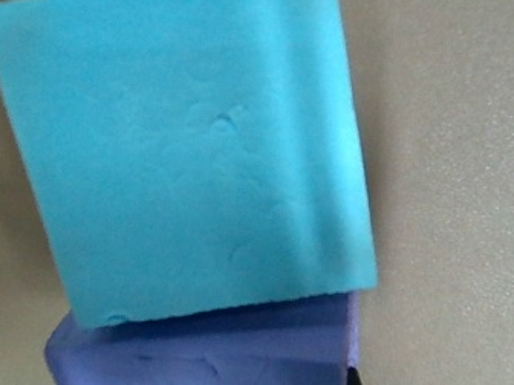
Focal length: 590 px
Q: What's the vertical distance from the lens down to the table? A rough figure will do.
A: 16 centimetres.
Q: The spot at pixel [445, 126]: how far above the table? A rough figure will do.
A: 0 centimetres.
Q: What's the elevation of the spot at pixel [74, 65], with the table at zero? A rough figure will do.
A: 6 centimetres.
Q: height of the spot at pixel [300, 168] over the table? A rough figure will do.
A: 6 centimetres.
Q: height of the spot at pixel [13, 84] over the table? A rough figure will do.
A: 6 centimetres.
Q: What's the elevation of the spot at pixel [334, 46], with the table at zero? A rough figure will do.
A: 6 centimetres.
